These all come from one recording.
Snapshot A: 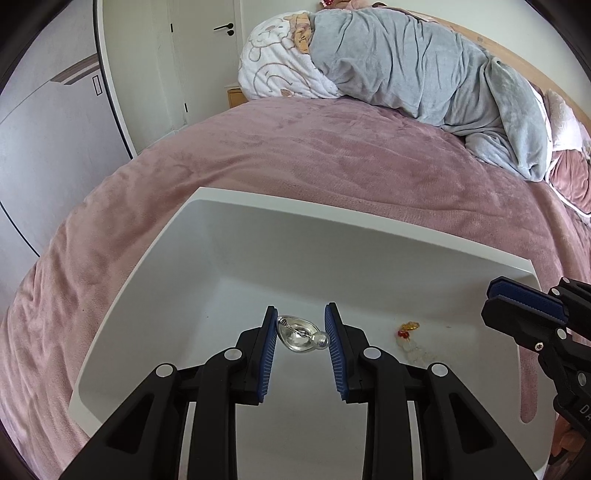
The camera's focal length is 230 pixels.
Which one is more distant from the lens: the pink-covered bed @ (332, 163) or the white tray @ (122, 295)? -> the pink-covered bed
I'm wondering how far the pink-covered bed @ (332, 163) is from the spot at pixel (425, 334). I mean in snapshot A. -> 29.9cm
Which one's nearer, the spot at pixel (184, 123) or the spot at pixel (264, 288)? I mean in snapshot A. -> the spot at pixel (264, 288)
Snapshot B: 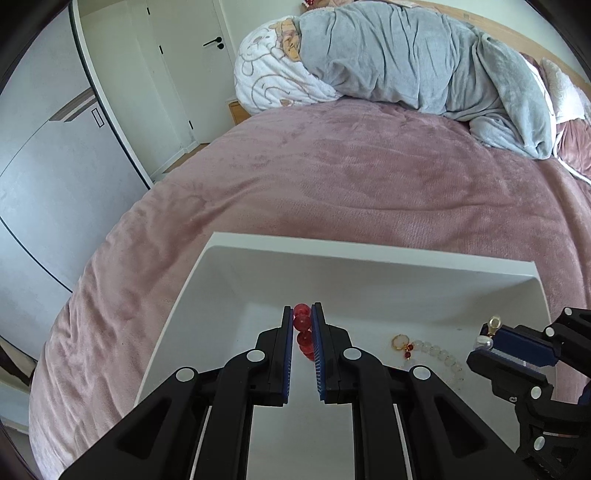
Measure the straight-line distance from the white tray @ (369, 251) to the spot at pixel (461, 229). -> 21.5cm
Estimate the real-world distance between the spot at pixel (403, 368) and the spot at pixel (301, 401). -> 10.0cm
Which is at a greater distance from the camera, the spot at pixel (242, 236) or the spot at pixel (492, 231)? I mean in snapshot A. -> the spot at pixel (492, 231)
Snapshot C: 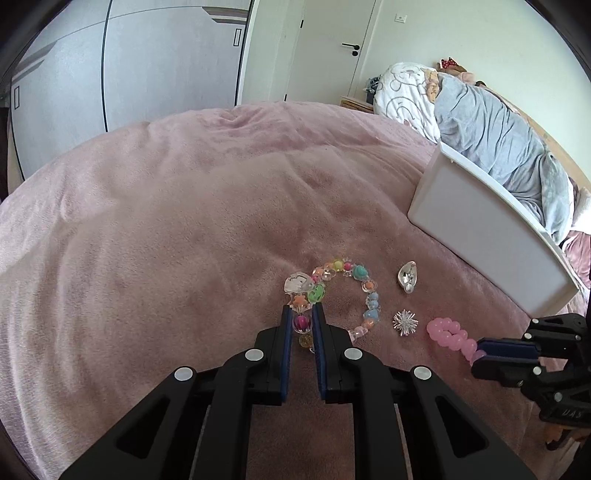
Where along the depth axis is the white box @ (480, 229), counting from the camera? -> 20.1cm
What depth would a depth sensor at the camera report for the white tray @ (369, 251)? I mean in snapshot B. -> 15.2cm
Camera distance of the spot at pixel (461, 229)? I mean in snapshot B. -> 26.1cm
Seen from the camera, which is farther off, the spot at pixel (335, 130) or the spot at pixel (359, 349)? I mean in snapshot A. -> the spot at pixel (335, 130)
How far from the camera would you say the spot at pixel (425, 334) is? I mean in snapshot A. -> 18.4cm
